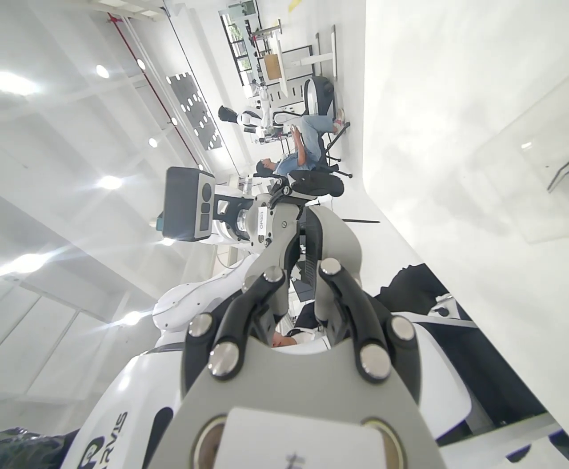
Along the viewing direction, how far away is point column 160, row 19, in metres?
4.963 m.
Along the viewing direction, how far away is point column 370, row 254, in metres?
2.725 m.
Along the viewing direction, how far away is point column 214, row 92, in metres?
5.709 m.
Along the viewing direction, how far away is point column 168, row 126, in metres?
5.781 m.
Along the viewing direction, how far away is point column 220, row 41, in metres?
5.162 m.
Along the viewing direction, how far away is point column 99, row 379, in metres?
3.305 m.
